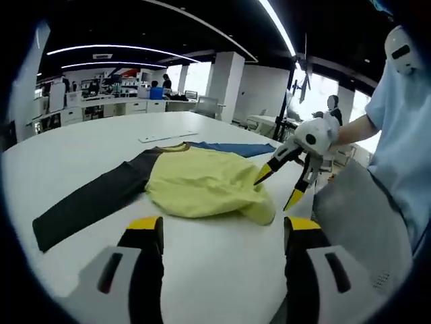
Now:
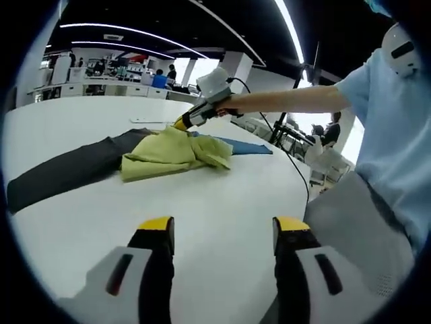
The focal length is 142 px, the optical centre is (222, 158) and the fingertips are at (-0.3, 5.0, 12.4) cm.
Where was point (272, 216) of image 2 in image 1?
[283, 216]
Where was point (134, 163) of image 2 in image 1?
[157, 184]
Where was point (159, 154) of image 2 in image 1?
[177, 172]
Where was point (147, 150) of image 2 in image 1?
[165, 169]
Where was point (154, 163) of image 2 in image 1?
[175, 181]
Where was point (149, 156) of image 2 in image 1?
[168, 175]
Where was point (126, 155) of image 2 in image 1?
[148, 178]
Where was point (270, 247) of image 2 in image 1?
[281, 247]
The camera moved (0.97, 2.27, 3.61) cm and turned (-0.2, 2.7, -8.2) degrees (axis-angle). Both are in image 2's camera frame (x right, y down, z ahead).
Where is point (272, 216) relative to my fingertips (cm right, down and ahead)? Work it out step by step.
Match in image 1: (283, 216)
Lens distortion: too large to triangulate
Estimated depth ≈ 25.3 cm
Right of the camera ≈ 10.0 cm
Down from the camera ≈ 11.4 cm
Offset = (right, down, depth) - fingertips = (10.0, 11.4, 25.3) - (-0.3, 5.0, 12.4) = (10.3, 6.4, 12.9) cm
Would the fingertips close on that exact spot? no
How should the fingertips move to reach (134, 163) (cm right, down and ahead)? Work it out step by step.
Match in image 1: (157, 184)
Lens distortion: too large to triangulate
Estimated depth ≈ 22.3 cm
Right of the camera ≈ -15.9 cm
Down from the camera ≈ 0.8 cm
Offset = (right, down, depth) - fingertips = (-15.9, 0.8, 22.3) - (-0.3, 5.0, 12.4) = (-15.6, -4.2, 9.9) cm
Would the fingertips close on that exact spot? no
